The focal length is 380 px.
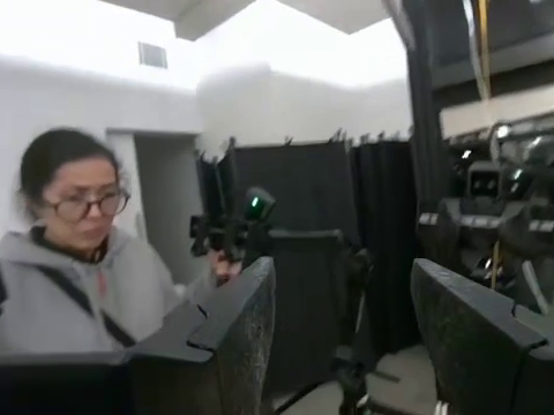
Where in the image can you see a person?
[75, 265]

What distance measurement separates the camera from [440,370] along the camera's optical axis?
8.4cm

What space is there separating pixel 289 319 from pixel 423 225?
233.6 cm

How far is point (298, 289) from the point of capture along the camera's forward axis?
281.0cm

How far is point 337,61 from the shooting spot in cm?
356.3

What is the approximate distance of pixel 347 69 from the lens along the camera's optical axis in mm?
3560

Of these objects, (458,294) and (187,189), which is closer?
(458,294)

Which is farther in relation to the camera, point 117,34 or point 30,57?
point 117,34

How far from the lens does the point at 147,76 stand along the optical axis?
3.886m

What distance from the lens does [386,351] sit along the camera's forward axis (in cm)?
317.2

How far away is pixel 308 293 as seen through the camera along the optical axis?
285.3 centimetres

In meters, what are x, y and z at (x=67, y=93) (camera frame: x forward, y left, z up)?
(3.441, 1.816, 0.993)

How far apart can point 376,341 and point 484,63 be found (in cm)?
275.6

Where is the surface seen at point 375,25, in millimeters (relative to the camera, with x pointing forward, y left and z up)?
(3556, -965, 1773)

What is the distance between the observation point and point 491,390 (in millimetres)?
64

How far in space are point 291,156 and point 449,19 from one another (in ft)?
7.840

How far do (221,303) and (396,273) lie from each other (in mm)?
3338
